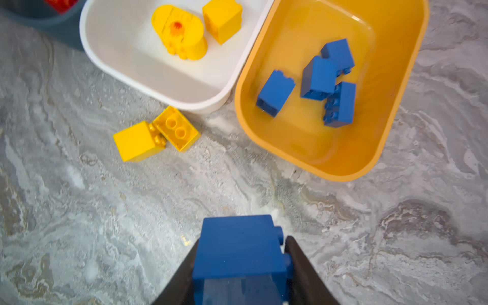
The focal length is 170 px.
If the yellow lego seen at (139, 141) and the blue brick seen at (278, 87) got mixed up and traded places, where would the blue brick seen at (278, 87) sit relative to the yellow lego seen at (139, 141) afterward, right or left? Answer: Left.
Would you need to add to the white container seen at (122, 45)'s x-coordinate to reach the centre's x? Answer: Yes.
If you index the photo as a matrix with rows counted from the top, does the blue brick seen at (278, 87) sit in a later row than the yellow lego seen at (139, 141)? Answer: No.
